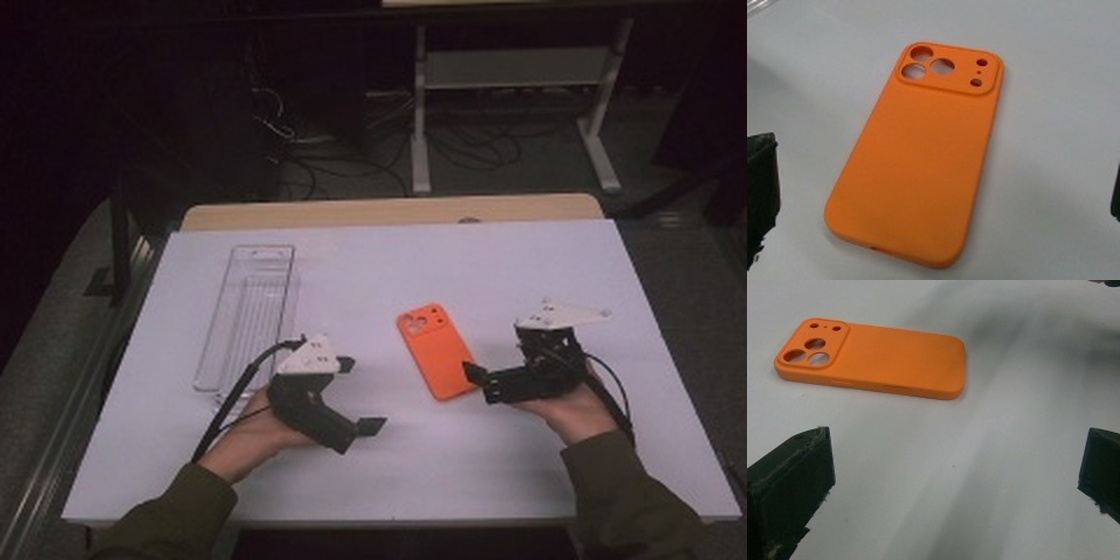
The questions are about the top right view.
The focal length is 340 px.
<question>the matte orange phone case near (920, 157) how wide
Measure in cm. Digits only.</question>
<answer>7.4</answer>
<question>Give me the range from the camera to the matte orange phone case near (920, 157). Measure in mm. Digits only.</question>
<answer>194</answer>
